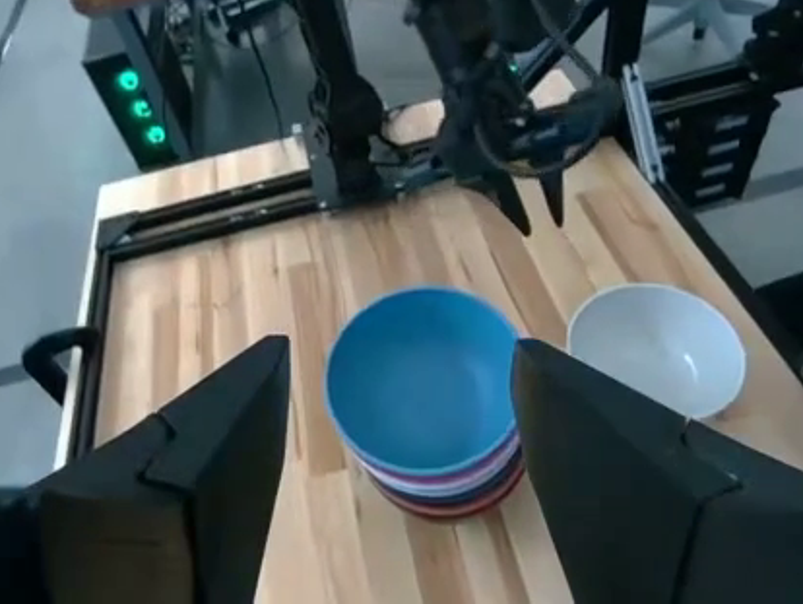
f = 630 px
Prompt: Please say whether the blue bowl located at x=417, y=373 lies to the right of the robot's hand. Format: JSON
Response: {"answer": true}

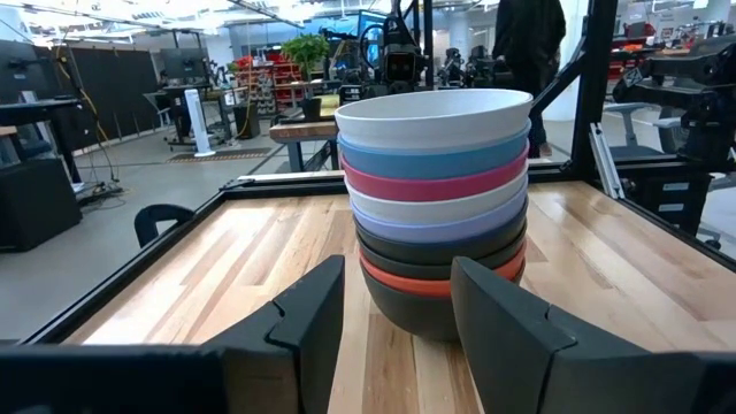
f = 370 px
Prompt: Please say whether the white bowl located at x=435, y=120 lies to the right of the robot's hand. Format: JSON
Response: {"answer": true}

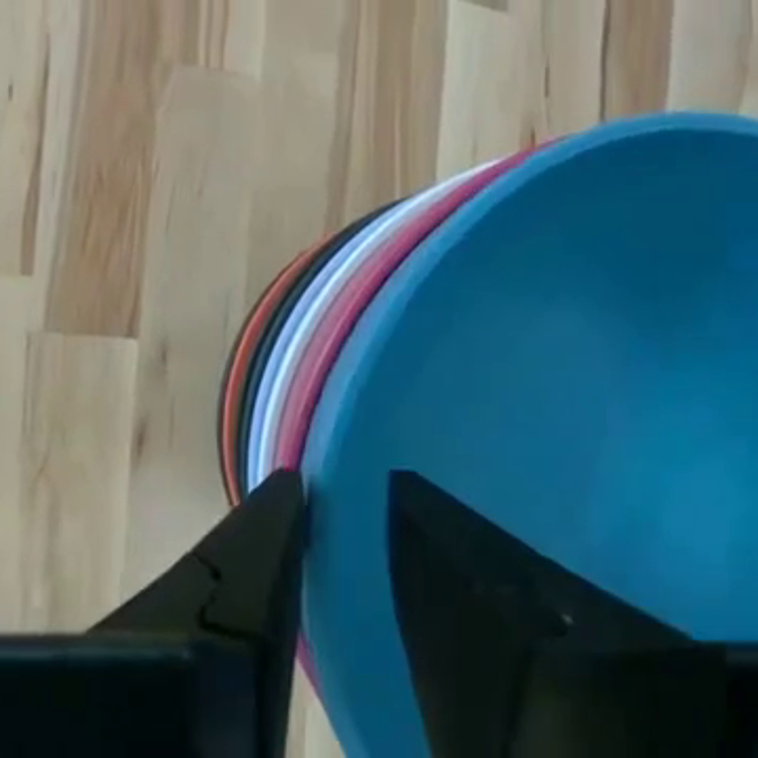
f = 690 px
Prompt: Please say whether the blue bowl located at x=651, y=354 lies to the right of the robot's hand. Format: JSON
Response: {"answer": true}

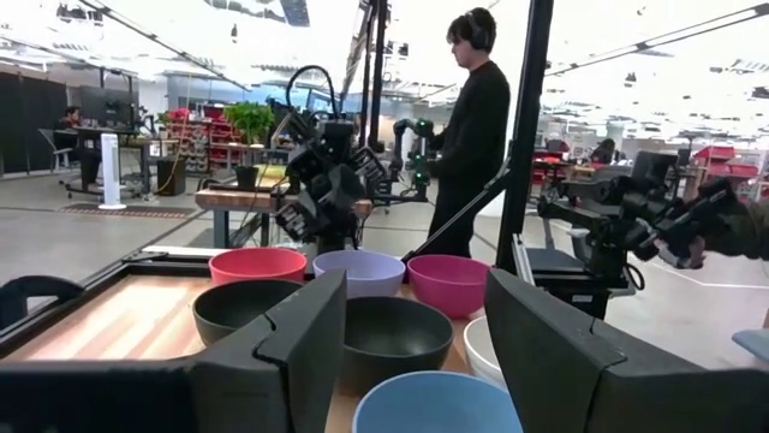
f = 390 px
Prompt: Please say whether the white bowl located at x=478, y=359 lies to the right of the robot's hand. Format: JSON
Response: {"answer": true}

